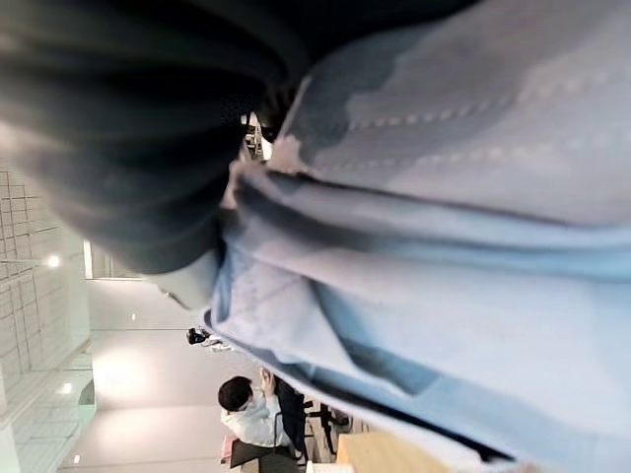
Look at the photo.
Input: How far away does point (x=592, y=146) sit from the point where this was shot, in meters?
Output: approx. 0.110 m
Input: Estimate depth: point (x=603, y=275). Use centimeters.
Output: approx. 9.2 cm
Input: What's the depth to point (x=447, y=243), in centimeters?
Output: approx. 12.5 cm
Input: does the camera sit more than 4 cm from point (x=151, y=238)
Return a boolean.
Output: true
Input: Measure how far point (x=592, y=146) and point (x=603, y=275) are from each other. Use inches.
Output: approx. 1.9 in
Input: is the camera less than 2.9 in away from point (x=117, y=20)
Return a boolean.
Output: true
